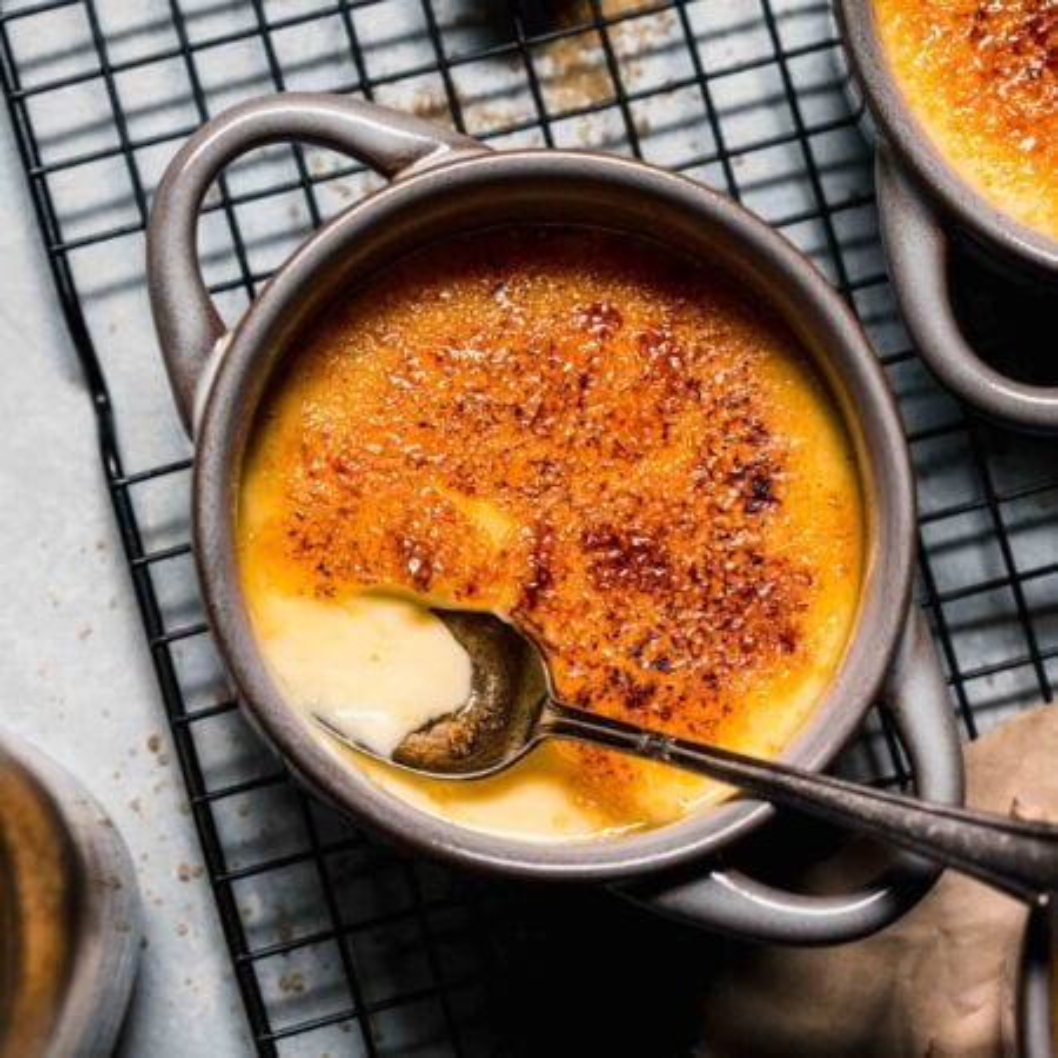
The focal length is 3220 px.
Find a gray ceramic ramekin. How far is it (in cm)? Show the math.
Pixel: (586, 201)
Edges: (219, 116), (918, 892)
Span in the image = sqrt((918 - 219)^2 + (892 - 116)^2) = 1044 px
Physical span ≈ 15.1 cm
Distance = focal length * physical span / span in the image = 3220 * 15.1 / 1044 = 46.6 cm
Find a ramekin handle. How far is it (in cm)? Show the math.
Pixel: (219, 149)
Edges: (151, 304), (363, 102)
Span in the image = sqrt((363 - 151)^2 + (304 - 102)^2) = 293 px
Physical span ≈ 4.2 cm
Distance = focal length * physical span / span in the image = 3220 * 4.2 / 293 = 46.2 cm
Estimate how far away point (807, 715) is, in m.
0.472
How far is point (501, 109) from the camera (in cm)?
52.7
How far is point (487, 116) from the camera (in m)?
0.527
